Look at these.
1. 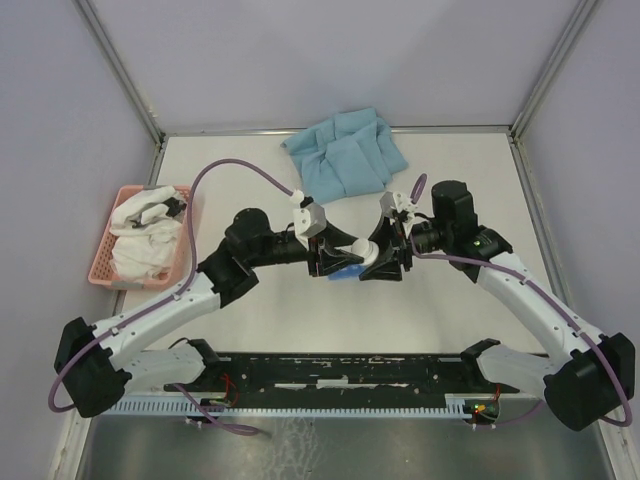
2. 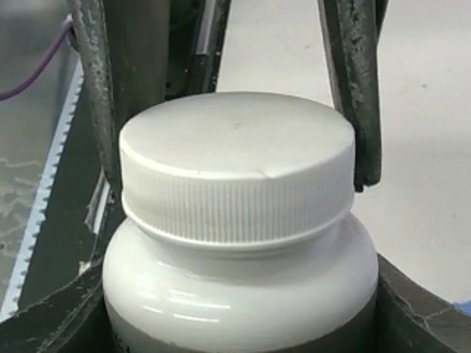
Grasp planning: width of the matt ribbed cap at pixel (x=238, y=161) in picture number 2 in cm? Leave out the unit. 3.5
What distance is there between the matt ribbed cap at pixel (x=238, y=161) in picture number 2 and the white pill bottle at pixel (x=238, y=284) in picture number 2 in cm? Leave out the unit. 1.9
